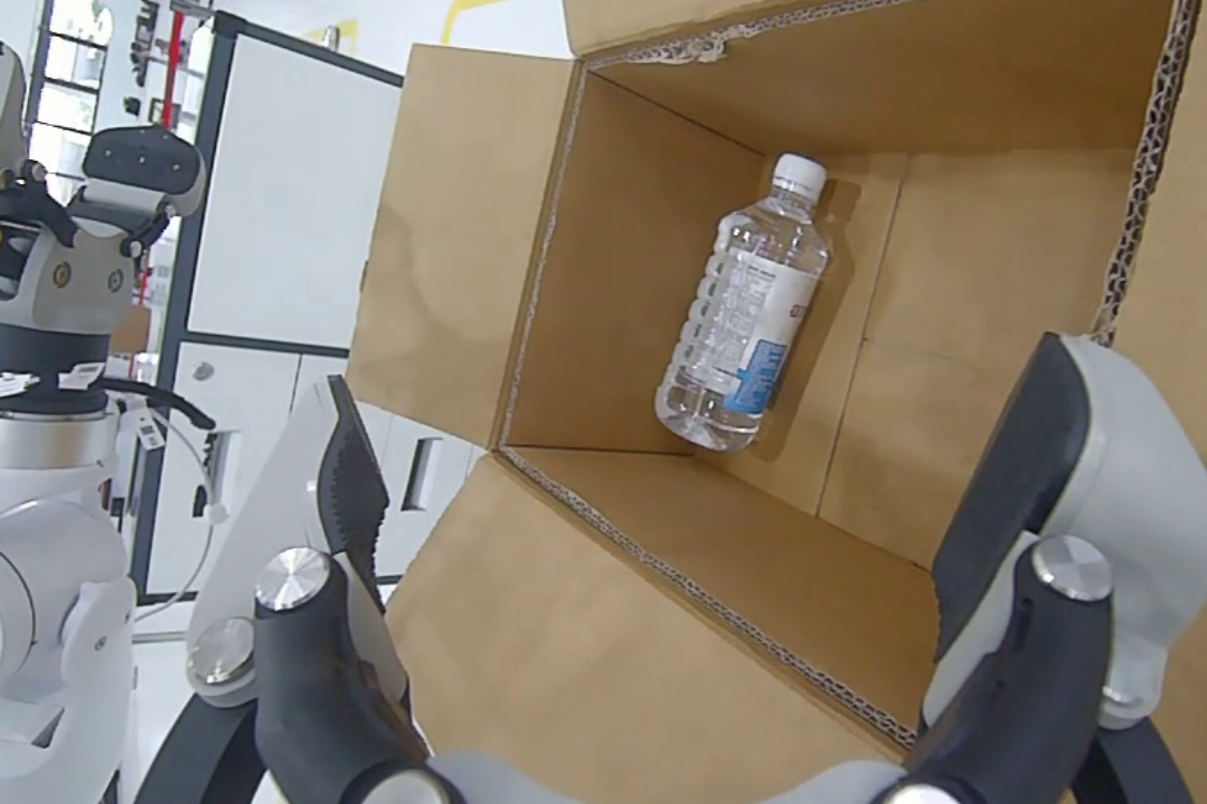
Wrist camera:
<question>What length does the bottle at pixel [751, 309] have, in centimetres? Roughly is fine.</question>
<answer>18 cm.</answer>
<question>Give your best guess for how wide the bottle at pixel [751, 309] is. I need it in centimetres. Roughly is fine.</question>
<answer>7 cm.</answer>
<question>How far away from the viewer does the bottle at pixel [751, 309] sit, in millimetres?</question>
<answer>418 mm.</answer>
